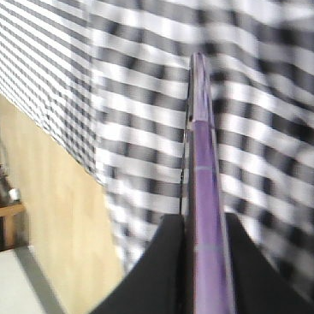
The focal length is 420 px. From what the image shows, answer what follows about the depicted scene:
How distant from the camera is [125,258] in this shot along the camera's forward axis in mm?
338

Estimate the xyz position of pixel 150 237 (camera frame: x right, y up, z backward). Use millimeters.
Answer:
(-4, -55, -295)

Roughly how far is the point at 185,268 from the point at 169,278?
0.036 feet

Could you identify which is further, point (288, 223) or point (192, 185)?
point (288, 223)

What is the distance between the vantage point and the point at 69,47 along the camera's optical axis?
606mm

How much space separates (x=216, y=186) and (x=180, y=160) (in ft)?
0.571

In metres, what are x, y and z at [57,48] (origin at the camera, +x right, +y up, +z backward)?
(-0.147, 0.162, -0.646)

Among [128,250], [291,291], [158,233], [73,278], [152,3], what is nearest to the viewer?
[291,291]

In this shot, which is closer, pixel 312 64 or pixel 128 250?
pixel 312 64

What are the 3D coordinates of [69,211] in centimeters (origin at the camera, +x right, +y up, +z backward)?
(-43.2, -27.3, -220.6)

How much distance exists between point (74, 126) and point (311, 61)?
18.33 inches

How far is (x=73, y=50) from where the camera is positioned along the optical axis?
596mm

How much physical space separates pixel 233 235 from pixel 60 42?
0.583 m

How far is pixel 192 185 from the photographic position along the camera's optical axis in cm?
11.4

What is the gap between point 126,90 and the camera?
0.954 ft

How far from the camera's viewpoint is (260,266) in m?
0.089

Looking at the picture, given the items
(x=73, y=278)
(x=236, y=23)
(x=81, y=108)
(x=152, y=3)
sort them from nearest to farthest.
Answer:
(x=236, y=23) < (x=152, y=3) < (x=81, y=108) < (x=73, y=278)

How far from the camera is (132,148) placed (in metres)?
0.296

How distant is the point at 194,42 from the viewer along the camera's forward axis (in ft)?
0.827

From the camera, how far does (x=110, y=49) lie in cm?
29.3

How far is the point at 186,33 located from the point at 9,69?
687 millimetres

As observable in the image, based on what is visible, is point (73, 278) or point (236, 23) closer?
point (236, 23)

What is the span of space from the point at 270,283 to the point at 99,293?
78.56 inches
